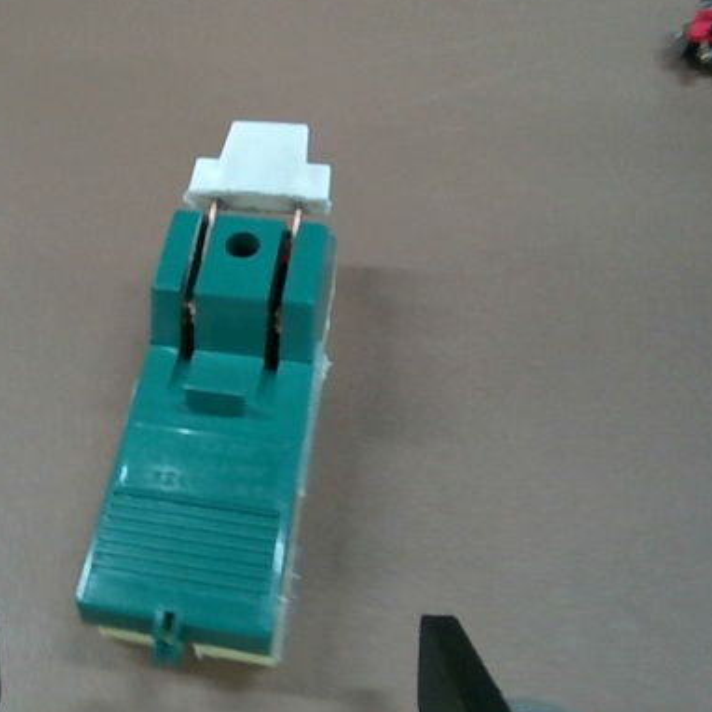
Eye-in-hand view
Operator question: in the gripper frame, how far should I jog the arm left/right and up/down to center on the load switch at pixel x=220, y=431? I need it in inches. right: 0.1 / up: 2.0
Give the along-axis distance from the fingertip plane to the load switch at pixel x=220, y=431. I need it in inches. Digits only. 0.5
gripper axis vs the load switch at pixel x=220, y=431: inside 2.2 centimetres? nope
